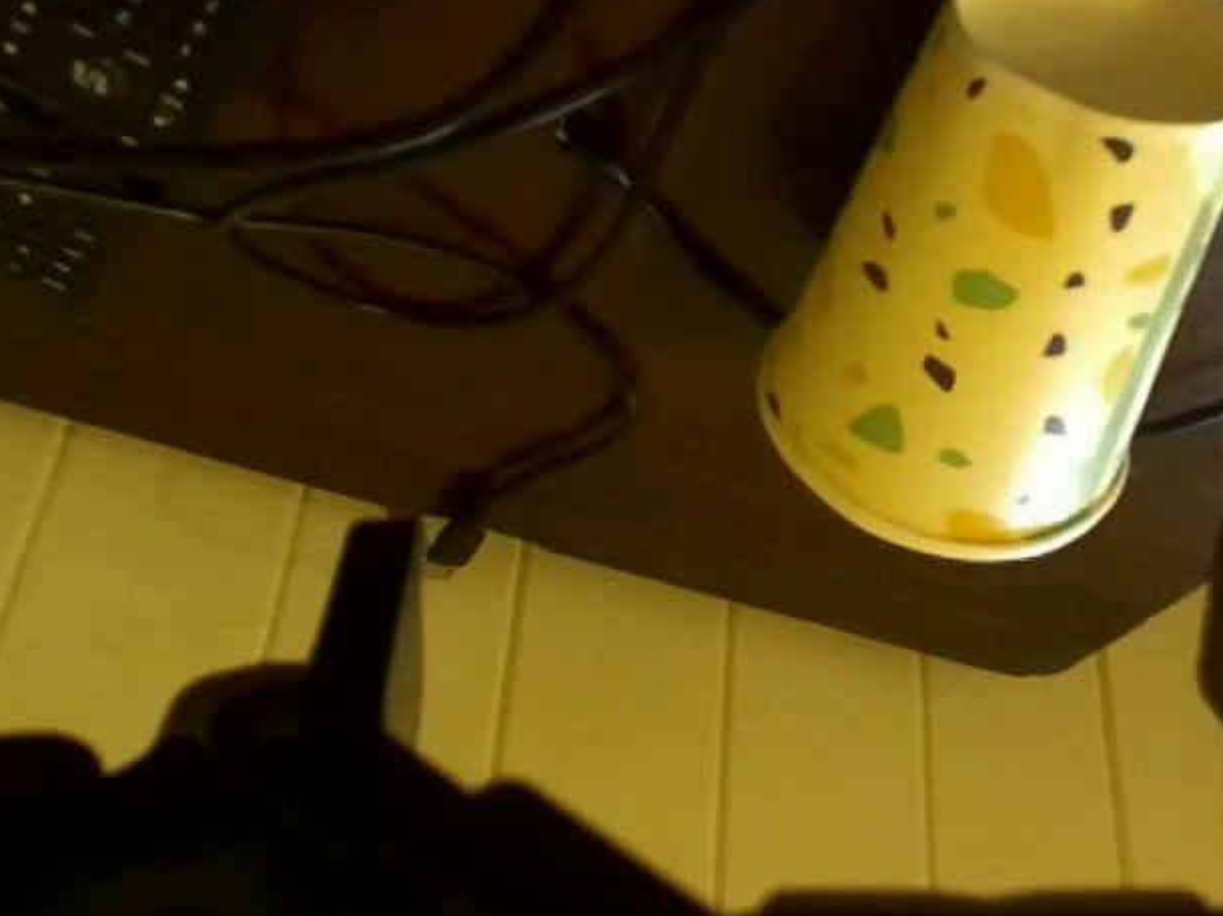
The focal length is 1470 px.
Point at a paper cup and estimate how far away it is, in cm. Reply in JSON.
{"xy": [963, 359], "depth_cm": 29.1}
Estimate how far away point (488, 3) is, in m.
0.318
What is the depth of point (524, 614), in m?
0.505
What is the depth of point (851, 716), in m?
0.529
